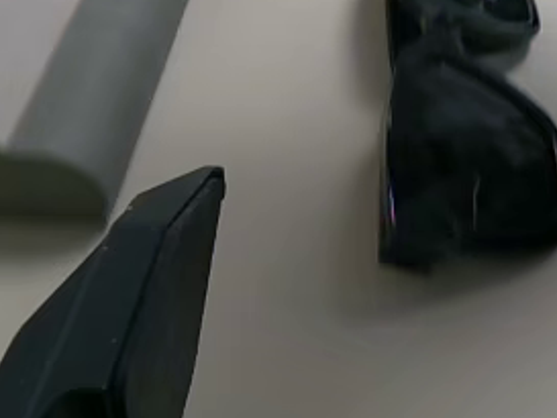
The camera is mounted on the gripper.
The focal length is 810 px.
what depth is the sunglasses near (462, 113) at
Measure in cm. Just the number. 21.2
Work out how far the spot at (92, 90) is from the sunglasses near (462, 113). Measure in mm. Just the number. 98
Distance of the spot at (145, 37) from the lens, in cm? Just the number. 24.2
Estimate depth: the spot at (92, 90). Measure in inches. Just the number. 8.6
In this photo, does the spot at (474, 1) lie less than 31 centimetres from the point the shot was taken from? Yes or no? Yes.
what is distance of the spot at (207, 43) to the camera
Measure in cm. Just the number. 26.9
